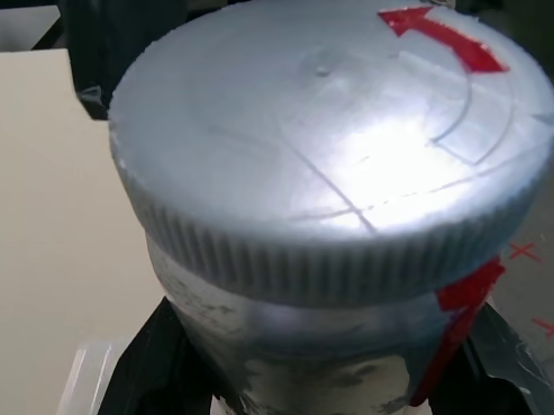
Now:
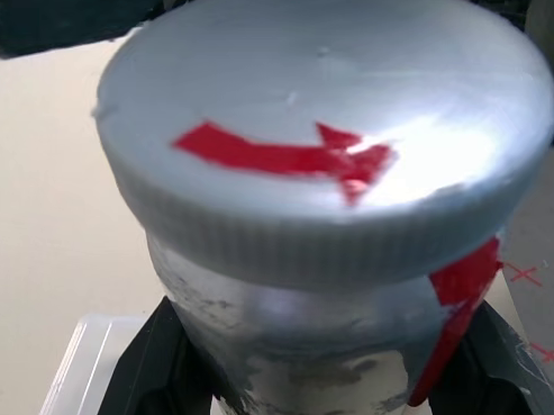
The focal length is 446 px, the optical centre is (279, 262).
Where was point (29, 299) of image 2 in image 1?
[32, 324]
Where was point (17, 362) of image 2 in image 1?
[25, 386]
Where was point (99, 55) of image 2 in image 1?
hidden
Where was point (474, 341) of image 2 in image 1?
on the gripper
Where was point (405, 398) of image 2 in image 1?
on the gripper
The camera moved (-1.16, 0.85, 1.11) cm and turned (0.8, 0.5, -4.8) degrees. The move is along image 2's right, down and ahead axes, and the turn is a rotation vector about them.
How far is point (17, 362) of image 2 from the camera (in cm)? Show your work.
Match in image 1: (25, 386)
Lens distortion: small
With the camera's turn undone = (25, 386) rotated by (-0.8, -0.5, 4.8) degrees = (9, 371)
Shift in y = 371 - 362 = 9 px, too small to triangulate
Estimated depth ~ 26.8 cm
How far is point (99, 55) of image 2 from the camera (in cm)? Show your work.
Match in image 1: hidden, so can't triangulate
Estimated depth ~ 58.8 cm
